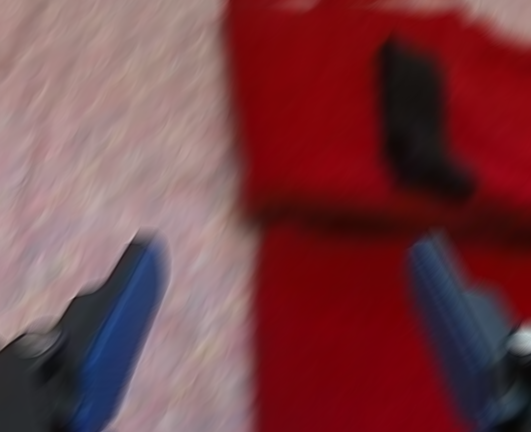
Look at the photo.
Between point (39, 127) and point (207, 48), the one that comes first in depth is point (39, 127).
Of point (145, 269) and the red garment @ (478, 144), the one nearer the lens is point (145, 269).
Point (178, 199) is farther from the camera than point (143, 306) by 0.105m.
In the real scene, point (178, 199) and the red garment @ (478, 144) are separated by 0.157m, point to point.
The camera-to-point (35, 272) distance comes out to 0.173m.
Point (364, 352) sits 0.186m from the camera.
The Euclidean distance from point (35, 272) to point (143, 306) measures 0.093m.
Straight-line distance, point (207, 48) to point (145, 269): 0.187m.
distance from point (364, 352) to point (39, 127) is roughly 0.179m
